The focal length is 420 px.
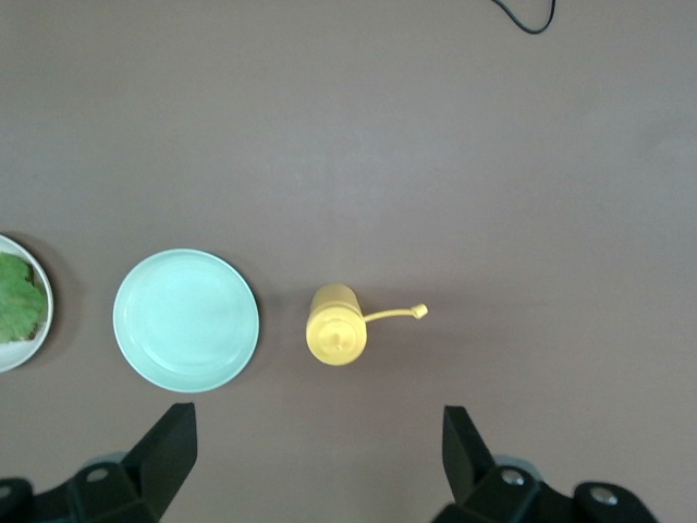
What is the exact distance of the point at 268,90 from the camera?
56.4 centimetres

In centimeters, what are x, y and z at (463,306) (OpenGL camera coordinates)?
(15.8, -6.1, -59.5)

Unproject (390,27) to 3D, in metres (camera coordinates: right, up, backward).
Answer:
(0.052, 0.313, -0.556)

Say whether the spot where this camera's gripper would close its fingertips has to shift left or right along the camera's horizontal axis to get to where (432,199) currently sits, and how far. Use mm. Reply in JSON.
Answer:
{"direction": "right", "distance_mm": 123}

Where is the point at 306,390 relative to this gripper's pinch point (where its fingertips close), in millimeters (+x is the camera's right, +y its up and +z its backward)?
(-54, -124, -444)

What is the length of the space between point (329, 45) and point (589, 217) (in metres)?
0.427

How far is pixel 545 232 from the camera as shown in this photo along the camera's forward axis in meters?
0.585

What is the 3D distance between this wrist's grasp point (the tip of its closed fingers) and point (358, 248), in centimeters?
43.0

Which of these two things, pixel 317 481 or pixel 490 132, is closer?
pixel 490 132

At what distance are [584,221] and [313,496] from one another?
559 millimetres

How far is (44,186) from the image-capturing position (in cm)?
57.6

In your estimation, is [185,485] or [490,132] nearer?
[490,132]

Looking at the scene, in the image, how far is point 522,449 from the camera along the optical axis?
0.619m

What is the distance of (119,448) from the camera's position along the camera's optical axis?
616 millimetres

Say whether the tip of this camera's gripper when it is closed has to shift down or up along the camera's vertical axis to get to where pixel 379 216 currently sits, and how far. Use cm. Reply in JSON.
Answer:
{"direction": "up", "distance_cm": 12.5}

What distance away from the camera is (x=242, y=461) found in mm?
619

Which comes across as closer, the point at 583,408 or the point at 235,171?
the point at 235,171

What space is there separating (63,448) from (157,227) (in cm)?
36.0

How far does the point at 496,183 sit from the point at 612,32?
0.251 metres

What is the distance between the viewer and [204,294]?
22.99 inches

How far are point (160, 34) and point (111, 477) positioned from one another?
1.992ft

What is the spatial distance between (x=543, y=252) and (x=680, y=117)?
257mm

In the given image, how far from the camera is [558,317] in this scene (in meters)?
0.598

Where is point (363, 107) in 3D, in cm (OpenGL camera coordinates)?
(1.6, 21.0, -56.7)

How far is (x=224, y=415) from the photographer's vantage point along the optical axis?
2.005ft
